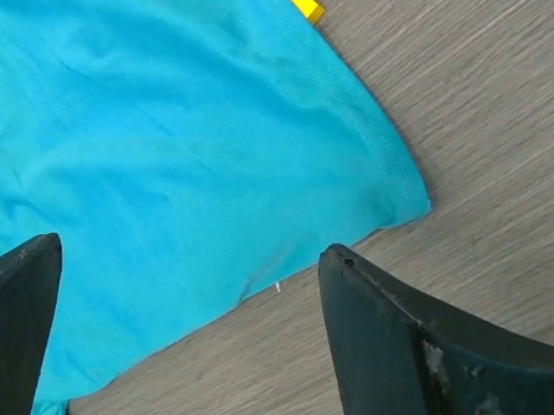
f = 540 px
Give me the range from the camera to the spot at pixel column 314, row 113. Give it in inches. roughly 13.1 inches
What distance is the spot at pixel column 200, row 145 from the camera at, in inches? roughly 14.7 inches
Depth comparison between the spot at pixel column 127, row 228 and the spot at pixel column 383, row 374: which is farther? the spot at pixel column 127, row 228
Judging from the image, how far is the spot at pixel column 383, row 374 from the spot at pixel column 190, row 139, in inches? roughly 11.7 inches
distance from camera to the spot at pixel column 293, row 263, in inches? roughly 13.5 inches
What distance separates the spot at pixel column 176, row 55 from the camera, in inches? roughly 14.9 inches
Distance of the spot at pixel column 190, row 139 from the lens, in inches? roughly 14.9 inches
